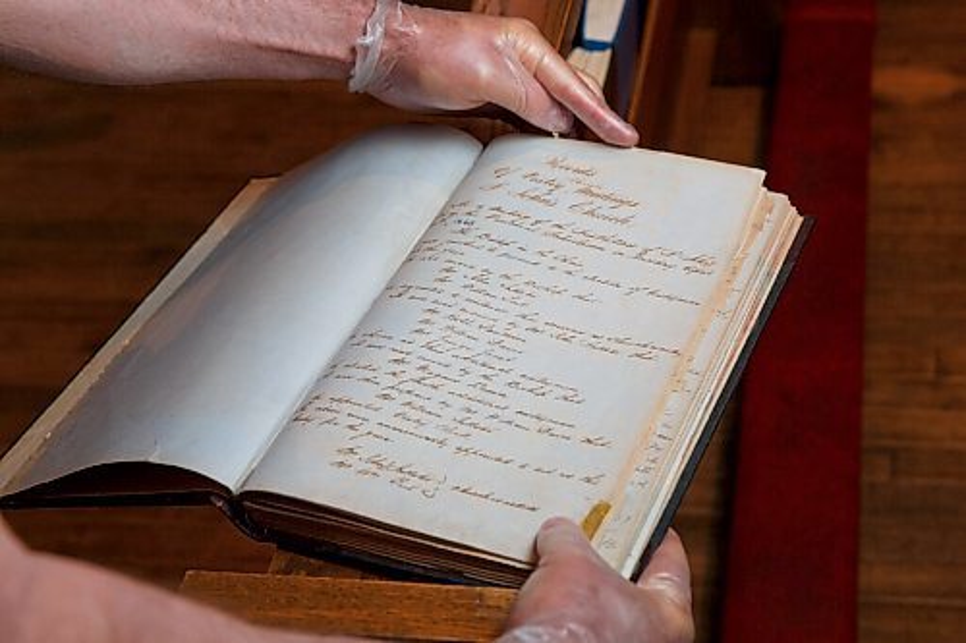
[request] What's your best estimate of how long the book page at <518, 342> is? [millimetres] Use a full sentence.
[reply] The estimated length of the book page at <518, 342> is 334 mm.
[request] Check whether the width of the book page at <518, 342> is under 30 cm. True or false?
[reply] True.
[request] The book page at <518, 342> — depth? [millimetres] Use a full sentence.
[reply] The camera sees the book page at <518, 342> at a depth of 1552 mm.
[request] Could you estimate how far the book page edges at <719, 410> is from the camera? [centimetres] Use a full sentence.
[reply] Seen from the camera, the book page edges at <719, 410> lies at a depth of 151.9 cm.
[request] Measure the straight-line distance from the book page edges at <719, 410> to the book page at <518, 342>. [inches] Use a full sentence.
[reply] The distance from the book page edges at <719, 410> to the book page at <518, 342> is 5.4 in.
